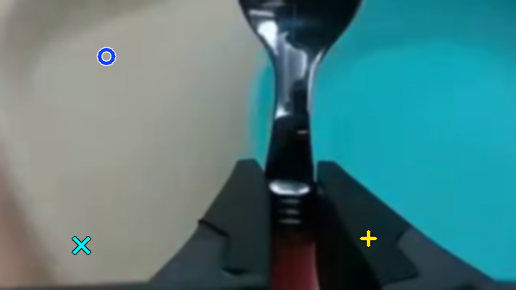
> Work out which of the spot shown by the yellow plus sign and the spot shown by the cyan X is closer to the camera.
spot shown by the yellow plus sign
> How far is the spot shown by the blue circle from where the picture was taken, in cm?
23
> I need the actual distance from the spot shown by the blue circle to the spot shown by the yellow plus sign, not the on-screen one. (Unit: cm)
19
